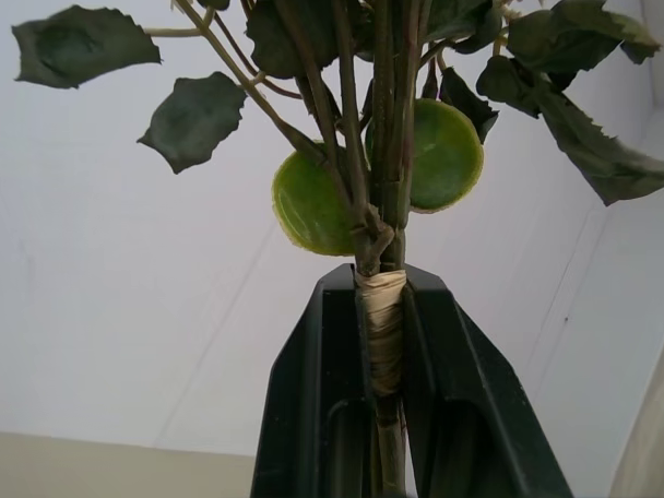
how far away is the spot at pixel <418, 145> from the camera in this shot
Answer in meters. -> Roughly 0.095 m from the viewpoint.
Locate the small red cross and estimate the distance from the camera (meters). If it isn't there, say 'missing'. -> missing
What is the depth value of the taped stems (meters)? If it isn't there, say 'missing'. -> Estimated at 0.086 m.
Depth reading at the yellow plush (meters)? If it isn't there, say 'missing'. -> missing
